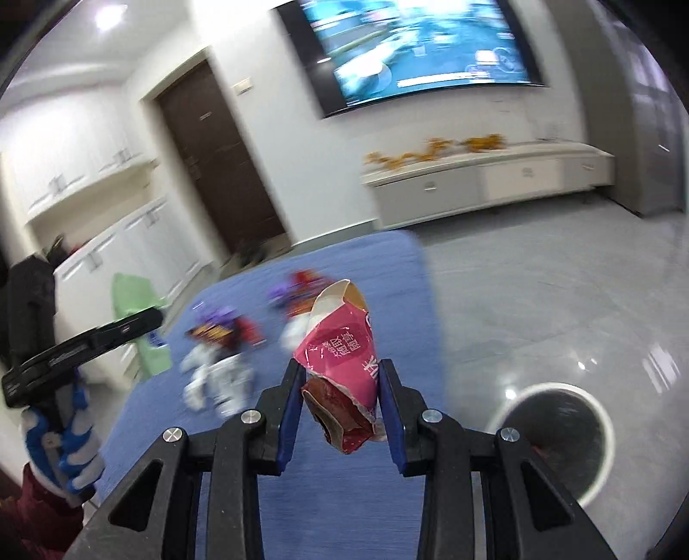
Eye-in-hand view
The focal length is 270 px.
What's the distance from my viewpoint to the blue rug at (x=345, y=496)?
Around 7.3 in.

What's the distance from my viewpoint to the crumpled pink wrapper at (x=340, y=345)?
Around 4.3 in.

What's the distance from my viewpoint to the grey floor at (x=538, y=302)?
Around 31.7 in.

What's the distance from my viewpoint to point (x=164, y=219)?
Around 74.6 in.

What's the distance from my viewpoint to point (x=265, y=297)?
Around 20.1 in.

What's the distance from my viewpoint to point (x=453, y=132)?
Around 49.9 in.

